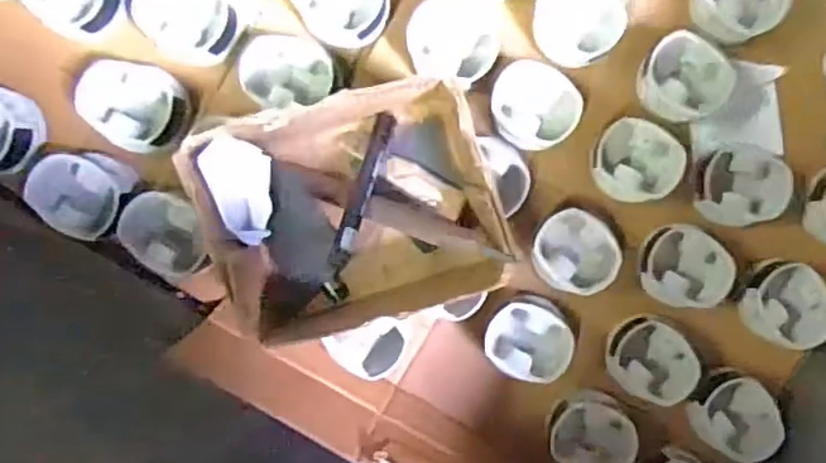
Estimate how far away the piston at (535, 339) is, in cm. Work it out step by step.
Opposite edges: (483, 339), (575, 339)
Real span: about 8.5 cm
Span in the image = 575 - 483 = 92 px
Focal length: about 720 px
Depth = focal length * real span / span in the image = 720 * 8.5 / 92 = 66.5 cm
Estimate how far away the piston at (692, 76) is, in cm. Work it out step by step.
Opposite edges: (712, 43), (657, 117)
Real span: about 8.3 cm
Span in the image = sqrt((712 - 657)^2 + (117 - 43)^2) = 92 px
Depth = focal length * real span / span in the image = 720 * 8.3 / 92 = 65.0 cm
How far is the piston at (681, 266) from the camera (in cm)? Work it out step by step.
Opposite edges: (640, 266), (737, 266)
Real span: about 8.8 cm
Span in the image = 737 - 640 = 97 px
Depth = focal length * real span / span in the image = 720 * 8.8 / 97 = 65.3 cm
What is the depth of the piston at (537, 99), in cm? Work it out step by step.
Opposite edges: (490, 104), (584, 104)
Real span: about 8.6 cm
Span in the image = 584 - 490 = 94 px
Depth = focal length * real span / span in the image = 720 * 8.6 / 94 = 65.9 cm
